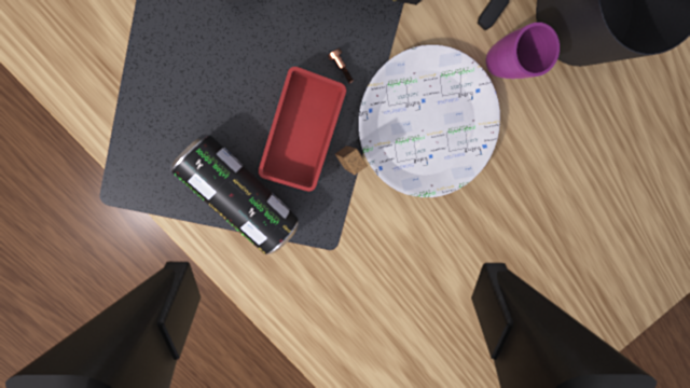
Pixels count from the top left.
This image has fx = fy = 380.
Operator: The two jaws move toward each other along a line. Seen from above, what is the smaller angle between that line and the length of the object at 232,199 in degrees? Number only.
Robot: 46
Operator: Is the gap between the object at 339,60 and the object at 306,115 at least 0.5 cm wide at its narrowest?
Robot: Yes.
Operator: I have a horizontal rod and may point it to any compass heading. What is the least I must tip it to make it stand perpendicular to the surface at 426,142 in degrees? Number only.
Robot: 90
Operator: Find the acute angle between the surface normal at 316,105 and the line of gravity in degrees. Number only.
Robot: 0
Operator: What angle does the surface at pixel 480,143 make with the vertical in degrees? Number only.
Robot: 61
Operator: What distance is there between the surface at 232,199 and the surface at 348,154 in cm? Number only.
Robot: 12.3
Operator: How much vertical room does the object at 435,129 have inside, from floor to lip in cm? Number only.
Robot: 1.2
